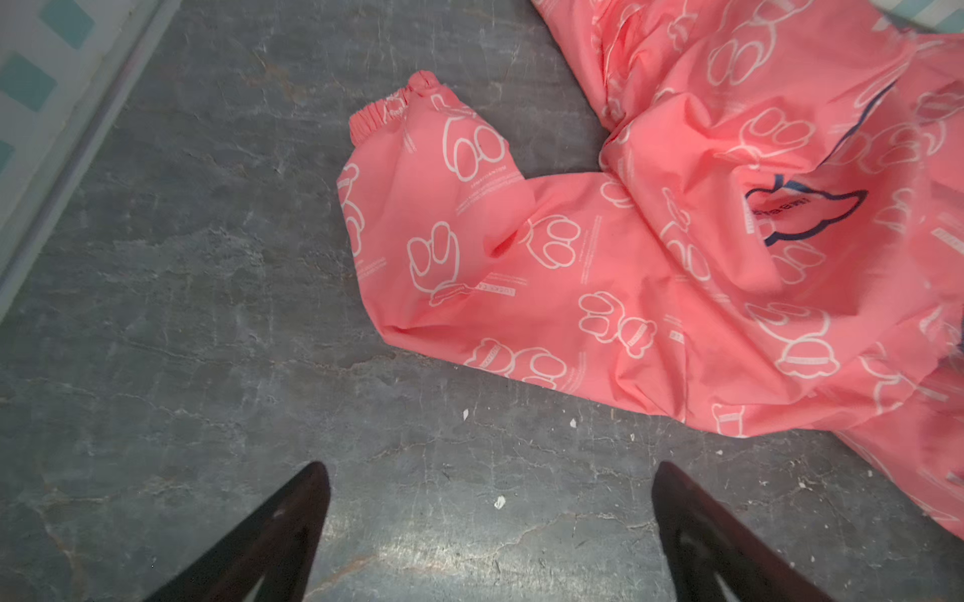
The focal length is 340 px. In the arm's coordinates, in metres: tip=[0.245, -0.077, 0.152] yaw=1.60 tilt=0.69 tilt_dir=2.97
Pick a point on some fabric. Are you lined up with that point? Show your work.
Fabric: pixel (728, 285)
Spot straight below the gripper: (452, 415)
Gap right in the image ~ 0.185 m
Gap up in the image ~ 0.082 m
Image right, in the arm's axes = (cos(yaw), sin(yaw)) = (cos(1.60), sin(1.60)) = (-0.029, 1.000)
Image up, in the arm's axes = (-sin(yaw), cos(yaw)) = (-1.000, -0.029)
Move = gap right * image right + gap up * image up = 0.185 * (-0.029, 1.000) + 0.082 * (-1.000, -0.029) = (-0.087, 0.183) m
New position = tip + move = (0.245, -0.077) + (-0.087, 0.183) = (0.158, 0.106) m
Distance to move = sqrt((-0.087)**2 + 0.183**2) = 0.203 m
Lined up (within 0.02 m)? 0.203 >= 0.02, so no
